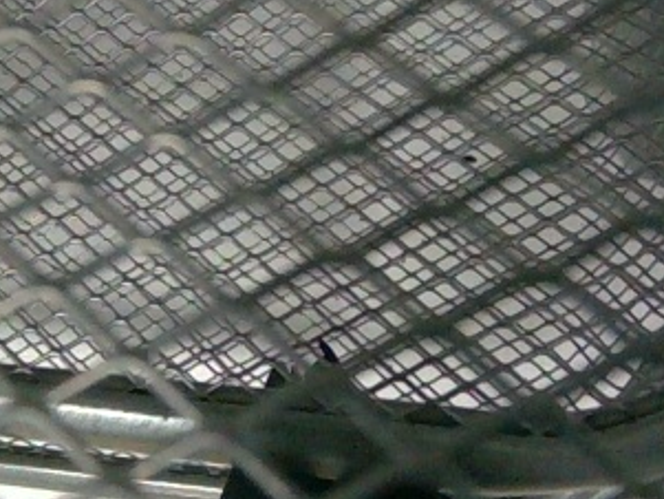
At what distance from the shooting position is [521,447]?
3.66 inches

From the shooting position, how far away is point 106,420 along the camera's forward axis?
9.0 cm

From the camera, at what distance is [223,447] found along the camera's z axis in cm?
8.4

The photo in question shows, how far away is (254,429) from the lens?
85 mm

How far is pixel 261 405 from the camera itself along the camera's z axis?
0.292 ft

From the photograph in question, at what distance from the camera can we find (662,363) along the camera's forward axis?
10.0 centimetres
